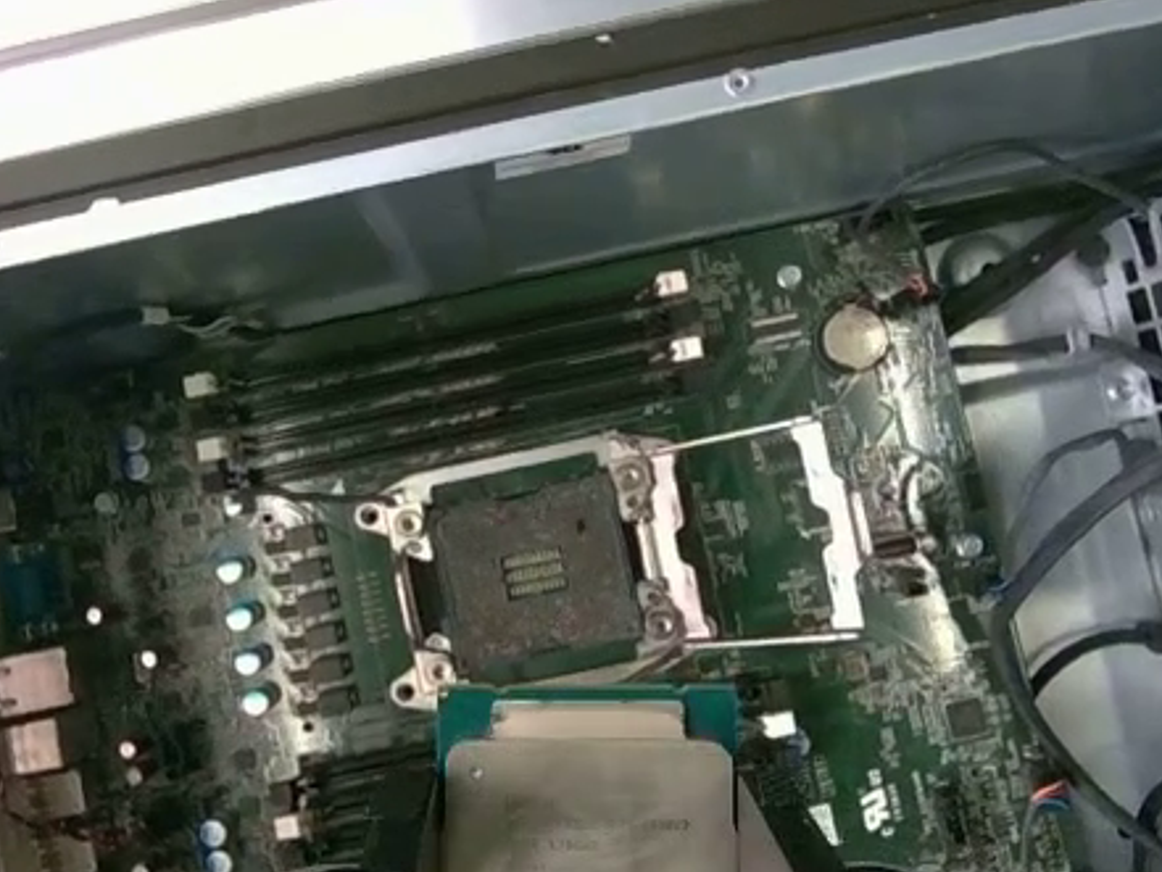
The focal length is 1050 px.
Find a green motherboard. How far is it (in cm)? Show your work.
Location: (675, 464)
Edge pixels: (76, 701), (993, 558)
Apparent size = √((993 - 76)² + (701 - 558)²) = 928 px
Actual size ≈ 28.3 cm
Depth = focal length × actual size / apparent size = 1050 × 28.3 / 928 = 32.0 cm
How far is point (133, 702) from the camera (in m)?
0.33
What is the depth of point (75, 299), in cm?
26.1
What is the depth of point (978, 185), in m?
0.34
